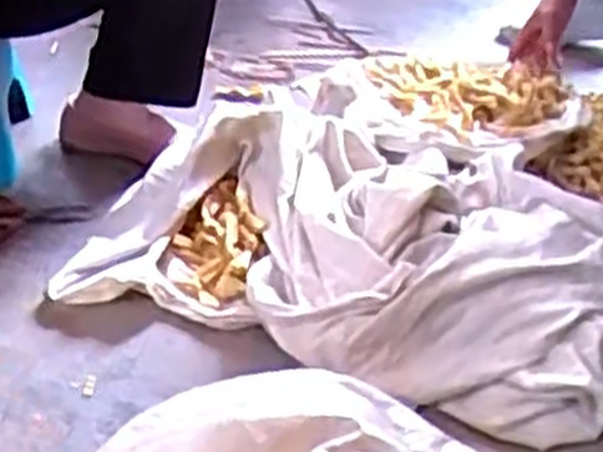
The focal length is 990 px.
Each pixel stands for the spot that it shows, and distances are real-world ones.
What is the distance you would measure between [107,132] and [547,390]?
703mm

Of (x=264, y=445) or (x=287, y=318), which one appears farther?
(x=287, y=318)

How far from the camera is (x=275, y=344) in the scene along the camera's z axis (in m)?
1.007

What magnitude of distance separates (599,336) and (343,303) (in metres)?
0.250

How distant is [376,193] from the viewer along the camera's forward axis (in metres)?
1.065

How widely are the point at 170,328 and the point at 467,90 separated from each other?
503 millimetres

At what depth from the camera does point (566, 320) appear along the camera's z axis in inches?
37.16

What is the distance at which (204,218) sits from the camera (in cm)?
117.9

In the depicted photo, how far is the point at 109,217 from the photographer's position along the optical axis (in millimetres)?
1233

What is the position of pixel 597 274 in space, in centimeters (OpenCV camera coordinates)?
(29.7, 4.9, 98.0)

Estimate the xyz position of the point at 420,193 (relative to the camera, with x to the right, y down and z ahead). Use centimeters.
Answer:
(12.6, -3.4, 104.4)

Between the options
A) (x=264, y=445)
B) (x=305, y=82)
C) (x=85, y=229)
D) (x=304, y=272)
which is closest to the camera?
(x=264, y=445)

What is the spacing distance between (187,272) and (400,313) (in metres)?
0.294

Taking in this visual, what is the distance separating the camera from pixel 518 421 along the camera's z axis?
3.063 feet

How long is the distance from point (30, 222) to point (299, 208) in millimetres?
353

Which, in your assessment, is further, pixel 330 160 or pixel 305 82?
pixel 305 82

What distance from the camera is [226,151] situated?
1.230m

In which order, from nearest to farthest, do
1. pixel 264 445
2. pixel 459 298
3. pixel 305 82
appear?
1. pixel 264 445
2. pixel 459 298
3. pixel 305 82

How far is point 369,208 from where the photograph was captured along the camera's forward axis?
41.62 inches

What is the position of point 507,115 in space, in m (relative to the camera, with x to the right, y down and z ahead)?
(0.266, -0.143, 1.271)

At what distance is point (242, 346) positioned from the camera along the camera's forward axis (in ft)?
3.415

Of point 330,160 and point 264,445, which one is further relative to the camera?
point 330,160

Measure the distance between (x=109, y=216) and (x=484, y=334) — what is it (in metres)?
0.513
